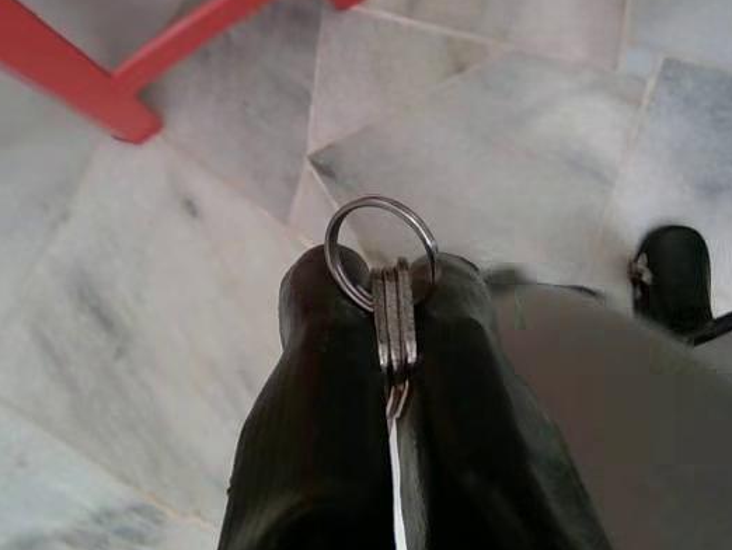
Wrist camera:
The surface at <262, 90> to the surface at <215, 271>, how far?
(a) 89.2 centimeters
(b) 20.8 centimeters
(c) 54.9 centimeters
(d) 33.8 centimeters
b
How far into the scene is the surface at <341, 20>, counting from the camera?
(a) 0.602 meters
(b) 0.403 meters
a
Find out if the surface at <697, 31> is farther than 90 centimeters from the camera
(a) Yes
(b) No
b
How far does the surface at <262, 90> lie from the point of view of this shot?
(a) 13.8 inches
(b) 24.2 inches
b
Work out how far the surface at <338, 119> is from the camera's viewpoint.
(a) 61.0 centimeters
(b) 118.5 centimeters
a
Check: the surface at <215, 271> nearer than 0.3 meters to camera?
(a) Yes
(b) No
b
